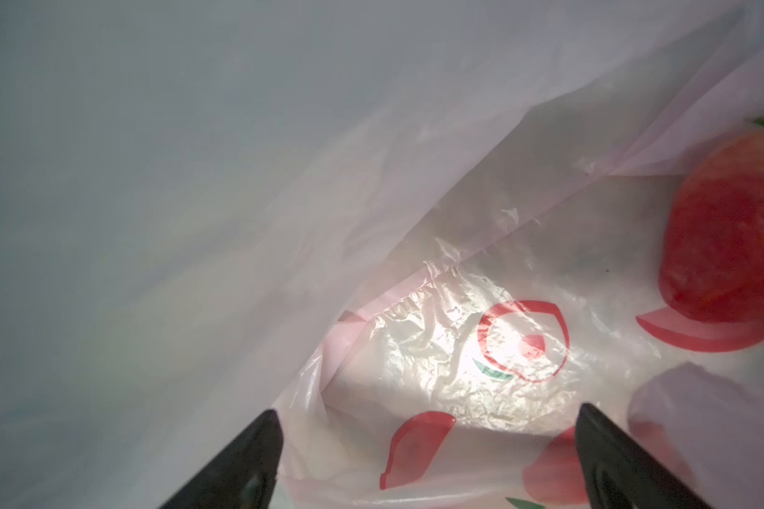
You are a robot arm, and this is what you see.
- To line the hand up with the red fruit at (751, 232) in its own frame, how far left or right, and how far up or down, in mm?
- It's 140 mm right and 32 mm up in the gripper's frame.
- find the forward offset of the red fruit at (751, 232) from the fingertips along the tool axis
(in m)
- 0.057 m forward.
